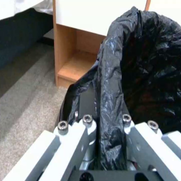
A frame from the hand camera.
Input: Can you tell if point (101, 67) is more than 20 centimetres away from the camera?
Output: No
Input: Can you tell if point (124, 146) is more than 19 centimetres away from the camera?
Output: No
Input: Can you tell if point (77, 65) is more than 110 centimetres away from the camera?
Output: No
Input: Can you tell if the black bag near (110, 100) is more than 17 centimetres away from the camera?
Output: No
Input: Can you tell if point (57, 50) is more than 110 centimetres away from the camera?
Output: No
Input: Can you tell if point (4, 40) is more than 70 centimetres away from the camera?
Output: No
